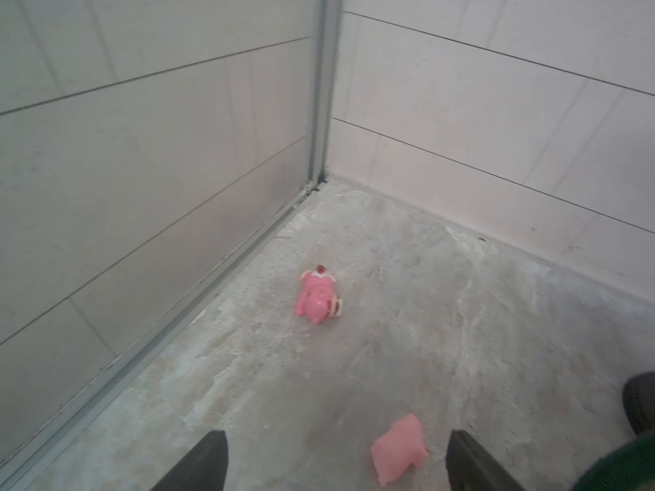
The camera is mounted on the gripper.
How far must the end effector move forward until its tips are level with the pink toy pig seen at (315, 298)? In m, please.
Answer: roughly 0.192 m
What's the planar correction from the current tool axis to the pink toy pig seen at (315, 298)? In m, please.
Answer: left: 0.024 m, down: 0.072 m
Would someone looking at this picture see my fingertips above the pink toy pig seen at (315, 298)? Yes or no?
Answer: no
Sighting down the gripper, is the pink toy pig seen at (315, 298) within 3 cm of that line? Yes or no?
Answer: no
